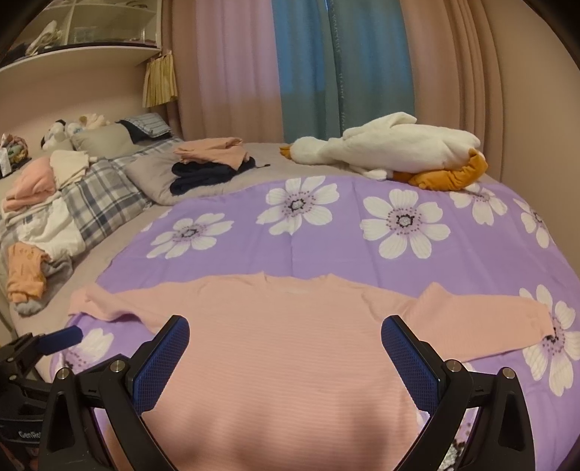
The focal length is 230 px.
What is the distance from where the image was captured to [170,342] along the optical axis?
0.083 meters

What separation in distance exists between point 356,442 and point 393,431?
4.2 cm

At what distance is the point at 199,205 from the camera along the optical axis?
0.759m

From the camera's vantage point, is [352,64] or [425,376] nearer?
[425,376]

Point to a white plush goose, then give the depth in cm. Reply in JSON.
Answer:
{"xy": [392, 148], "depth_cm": 60.5}

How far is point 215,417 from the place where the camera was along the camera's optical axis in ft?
0.628

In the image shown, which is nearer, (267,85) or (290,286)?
(290,286)

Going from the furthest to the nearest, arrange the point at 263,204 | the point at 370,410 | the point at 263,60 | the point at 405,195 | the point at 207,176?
1. the point at 263,60
2. the point at 207,176
3. the point at 263,204
4. the point at 405,195
5. the point at 370,410

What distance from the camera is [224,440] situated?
16.5 cm

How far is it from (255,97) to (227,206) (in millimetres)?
1000

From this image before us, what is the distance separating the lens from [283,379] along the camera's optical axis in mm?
239

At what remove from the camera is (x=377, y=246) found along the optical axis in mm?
472

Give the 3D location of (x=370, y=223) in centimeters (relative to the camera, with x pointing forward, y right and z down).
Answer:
(53.0, 19.4, -3.0)

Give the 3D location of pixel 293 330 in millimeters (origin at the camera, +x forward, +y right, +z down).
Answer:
(303, 6, 134)

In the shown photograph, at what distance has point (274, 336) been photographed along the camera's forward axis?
29.6 cm

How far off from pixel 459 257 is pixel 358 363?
1.086 ft

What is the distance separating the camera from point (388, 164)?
2.159 ft

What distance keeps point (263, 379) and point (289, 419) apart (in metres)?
0.063
